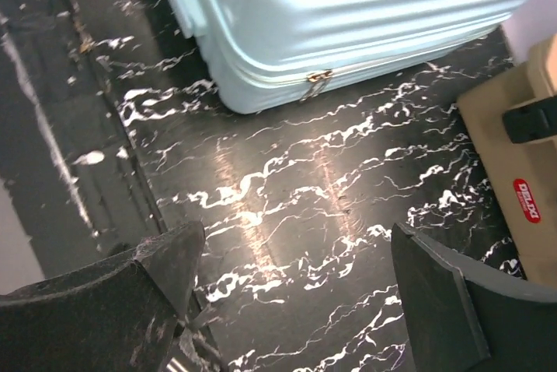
1. What is the separation between the fingertips and the luggage at (290, 48)?
19.3cm
